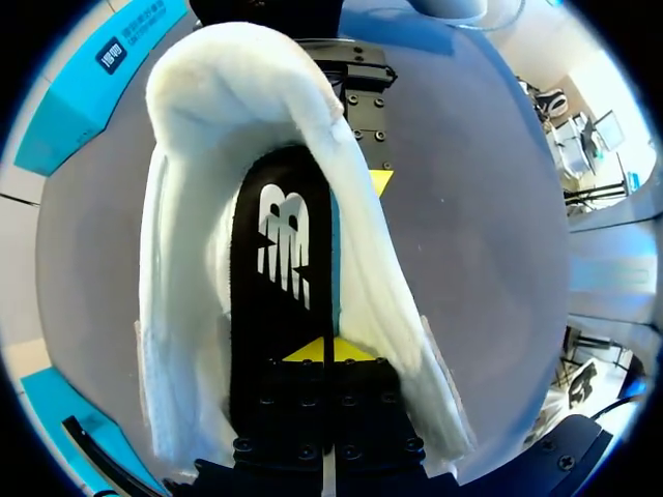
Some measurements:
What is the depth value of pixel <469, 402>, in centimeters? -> ~14 centimeters.
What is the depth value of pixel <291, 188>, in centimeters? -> ~10 centimeters.
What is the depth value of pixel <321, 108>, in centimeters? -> ~5 centimeters.
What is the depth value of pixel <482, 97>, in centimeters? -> ~16 centimeters.
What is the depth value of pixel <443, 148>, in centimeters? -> ~15 centimeters.
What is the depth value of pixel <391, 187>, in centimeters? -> ~15 centimeters.
